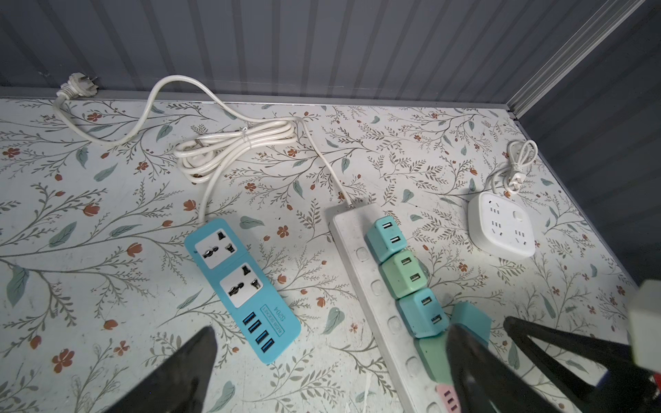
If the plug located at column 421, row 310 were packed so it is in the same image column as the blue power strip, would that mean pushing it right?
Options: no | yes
no

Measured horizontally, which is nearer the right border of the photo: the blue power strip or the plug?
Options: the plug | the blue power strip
the plug

